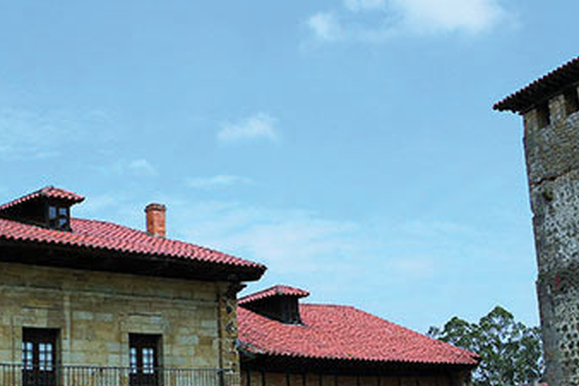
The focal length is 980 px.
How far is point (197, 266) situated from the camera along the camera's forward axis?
23117 millimetres

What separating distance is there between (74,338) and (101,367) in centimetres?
92

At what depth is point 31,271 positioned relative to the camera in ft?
68.2

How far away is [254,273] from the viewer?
24.4 m

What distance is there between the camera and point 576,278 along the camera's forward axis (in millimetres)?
26147

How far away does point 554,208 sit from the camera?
2704cm

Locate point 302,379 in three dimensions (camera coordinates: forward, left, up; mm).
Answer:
(27182, -356, -5151)

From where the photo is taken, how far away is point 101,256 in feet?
69.3

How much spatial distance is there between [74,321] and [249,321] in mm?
8142

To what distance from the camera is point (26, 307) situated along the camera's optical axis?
20604 millimetres

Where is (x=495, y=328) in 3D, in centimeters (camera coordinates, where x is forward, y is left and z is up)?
(6168, -1234, -829)

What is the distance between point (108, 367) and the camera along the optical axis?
71.0ft

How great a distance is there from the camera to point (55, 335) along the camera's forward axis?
69.4ft

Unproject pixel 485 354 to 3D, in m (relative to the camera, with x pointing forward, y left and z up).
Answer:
(59.76, -11.42, -9.56)
